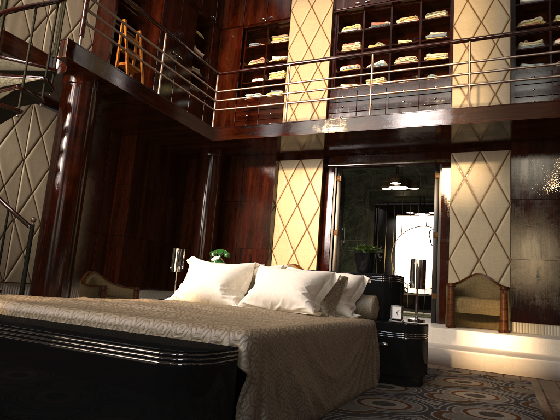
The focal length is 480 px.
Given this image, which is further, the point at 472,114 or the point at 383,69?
the point at 383,69

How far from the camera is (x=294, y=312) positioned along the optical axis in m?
2.66

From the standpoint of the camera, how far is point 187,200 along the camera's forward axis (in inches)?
261

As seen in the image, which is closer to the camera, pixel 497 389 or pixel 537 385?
pixel 497 389

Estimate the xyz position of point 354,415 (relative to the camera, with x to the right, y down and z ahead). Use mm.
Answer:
(315, 870, 2049)

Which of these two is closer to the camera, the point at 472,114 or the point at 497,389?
the point at 497,389

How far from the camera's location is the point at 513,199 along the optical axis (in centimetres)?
493

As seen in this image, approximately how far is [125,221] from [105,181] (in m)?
0.53

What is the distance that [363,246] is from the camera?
3.36 metres

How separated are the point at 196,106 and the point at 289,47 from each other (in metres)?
1.49

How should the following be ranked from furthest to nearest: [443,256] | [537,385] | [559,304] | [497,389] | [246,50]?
1. [246,50]
2. [443,256]
3. [559,304]
4. [537,385]
5. [497,389]

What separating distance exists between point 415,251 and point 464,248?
209cm

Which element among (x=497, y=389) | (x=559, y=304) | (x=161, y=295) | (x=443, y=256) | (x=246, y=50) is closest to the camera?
(x=497, y=389)

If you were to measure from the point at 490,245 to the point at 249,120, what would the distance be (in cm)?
345

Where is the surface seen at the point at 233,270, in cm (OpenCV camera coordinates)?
(-28, 37, 294)

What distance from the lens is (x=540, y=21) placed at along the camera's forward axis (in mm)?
5395

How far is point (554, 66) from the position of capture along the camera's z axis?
5156 millimetres

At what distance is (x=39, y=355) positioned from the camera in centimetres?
147

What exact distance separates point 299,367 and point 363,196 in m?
5.75

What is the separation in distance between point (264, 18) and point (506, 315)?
16.1ft

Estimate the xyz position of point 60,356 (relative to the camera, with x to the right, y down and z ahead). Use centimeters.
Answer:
(-65, 43, 143)

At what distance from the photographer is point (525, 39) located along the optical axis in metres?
5.61

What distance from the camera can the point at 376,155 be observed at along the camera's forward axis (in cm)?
586
